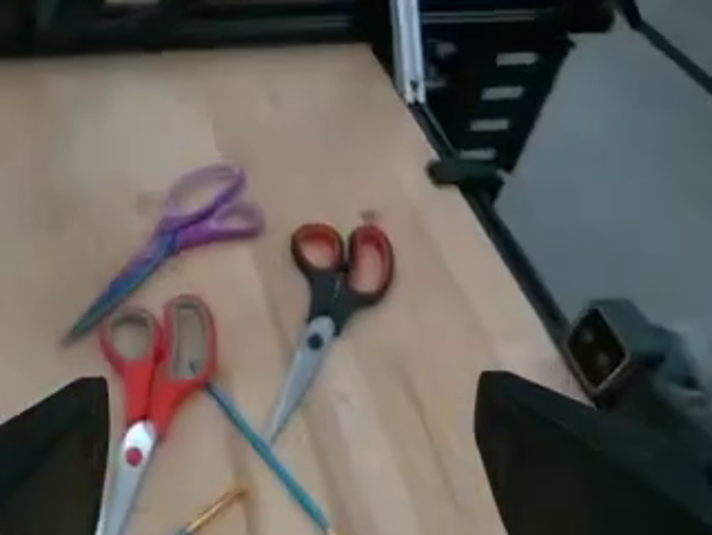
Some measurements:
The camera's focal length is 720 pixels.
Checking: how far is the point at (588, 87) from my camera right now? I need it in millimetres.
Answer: 2455 millimetres.
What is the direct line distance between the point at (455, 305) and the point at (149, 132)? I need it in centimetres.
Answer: 28.7 centimetres.
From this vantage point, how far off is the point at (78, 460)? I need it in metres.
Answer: 0.085 metres.
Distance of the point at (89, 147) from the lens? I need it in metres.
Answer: 0.561 metres.
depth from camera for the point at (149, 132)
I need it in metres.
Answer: 0.588 metres.
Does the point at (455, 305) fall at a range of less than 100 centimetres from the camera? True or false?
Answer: True.
